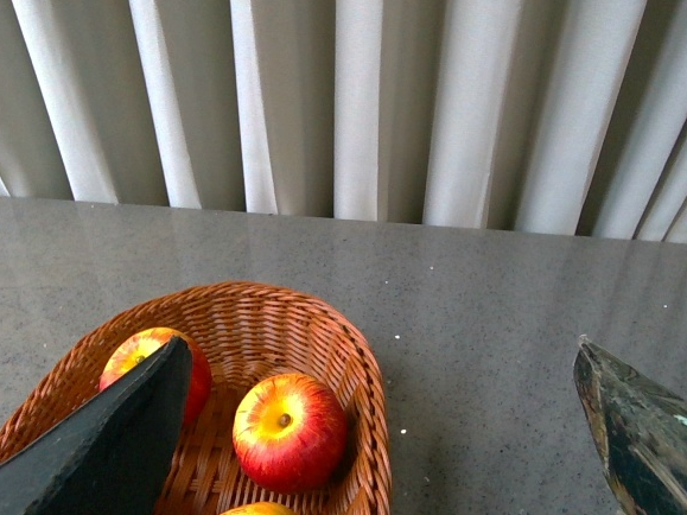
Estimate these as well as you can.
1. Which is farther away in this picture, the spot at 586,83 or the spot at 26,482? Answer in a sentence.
The more distant is the spot at 586,83.
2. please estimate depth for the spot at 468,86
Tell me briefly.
Depth: 55.5 centimetres.
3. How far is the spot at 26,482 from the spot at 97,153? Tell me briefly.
Just about 69.5 centimetres.
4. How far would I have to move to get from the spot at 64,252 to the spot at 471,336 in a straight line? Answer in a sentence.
That's roughly 50.6 centimetres.
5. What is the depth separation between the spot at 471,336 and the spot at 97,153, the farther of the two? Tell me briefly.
Roughly 18.7 centimetres.
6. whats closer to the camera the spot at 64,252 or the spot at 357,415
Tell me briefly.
Looks like the spot at 357,415.
